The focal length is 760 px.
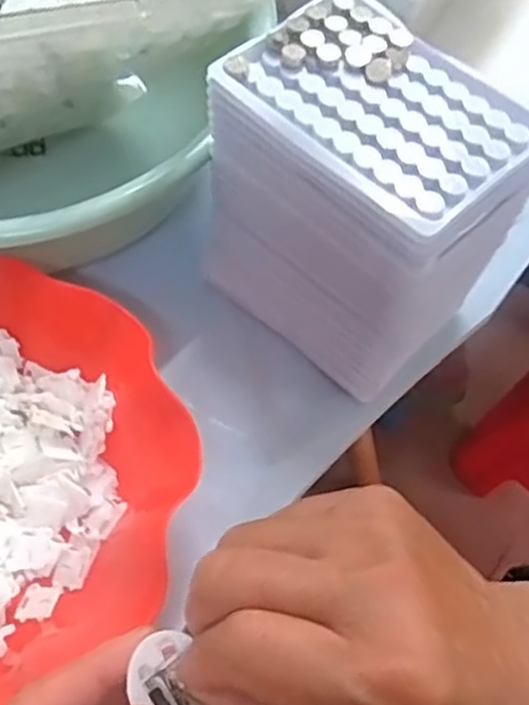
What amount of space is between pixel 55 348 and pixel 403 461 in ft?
2.946

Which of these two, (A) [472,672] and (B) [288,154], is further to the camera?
(B) [288,154]

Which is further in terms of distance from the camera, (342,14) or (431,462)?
(431,462)

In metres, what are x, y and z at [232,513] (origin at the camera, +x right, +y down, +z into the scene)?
(-0.016, 0.084, 0.388)

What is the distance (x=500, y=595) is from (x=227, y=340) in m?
0.246

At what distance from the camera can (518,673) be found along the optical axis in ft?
0.687

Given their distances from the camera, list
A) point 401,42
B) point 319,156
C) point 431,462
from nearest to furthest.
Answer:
point 319,156 → point 401,42 → point 431,462

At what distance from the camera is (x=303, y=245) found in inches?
14.93

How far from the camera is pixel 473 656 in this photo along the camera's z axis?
196mm

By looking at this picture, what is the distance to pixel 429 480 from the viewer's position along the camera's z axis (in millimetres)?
1208

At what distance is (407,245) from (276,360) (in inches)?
5.41

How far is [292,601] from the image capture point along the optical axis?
19.2cm

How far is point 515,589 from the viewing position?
241 millimetres

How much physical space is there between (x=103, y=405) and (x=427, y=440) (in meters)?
0.898

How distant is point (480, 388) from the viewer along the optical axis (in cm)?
136.6

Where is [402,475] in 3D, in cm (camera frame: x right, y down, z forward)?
(21.9, 19.6, 120.7)

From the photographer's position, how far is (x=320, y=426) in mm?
428

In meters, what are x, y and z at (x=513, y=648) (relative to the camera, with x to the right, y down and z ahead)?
(0.071, 0.085, 0.214)

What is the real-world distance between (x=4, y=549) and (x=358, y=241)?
22.1 centimetres

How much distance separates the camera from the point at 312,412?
1.407 ft

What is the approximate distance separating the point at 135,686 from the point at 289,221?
0.233 meters

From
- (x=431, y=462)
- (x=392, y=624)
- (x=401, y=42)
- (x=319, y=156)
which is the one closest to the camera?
(x=392, y=624)

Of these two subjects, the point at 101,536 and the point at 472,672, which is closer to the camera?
the point at 472,672
